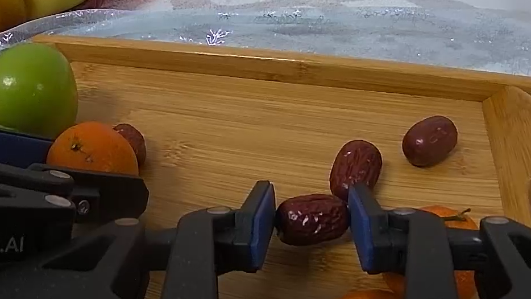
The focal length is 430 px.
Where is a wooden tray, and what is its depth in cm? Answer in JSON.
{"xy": [223, 117], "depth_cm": 23.9}
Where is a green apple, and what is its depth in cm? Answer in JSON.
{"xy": [30, 84], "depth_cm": 18.8}
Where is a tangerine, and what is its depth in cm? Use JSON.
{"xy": [90, 146], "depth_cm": 15.1}
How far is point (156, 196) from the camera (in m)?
0.19
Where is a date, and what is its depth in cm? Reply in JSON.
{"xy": [359, 161], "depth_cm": 18.6}
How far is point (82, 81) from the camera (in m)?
0.27
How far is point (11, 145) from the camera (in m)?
0.14
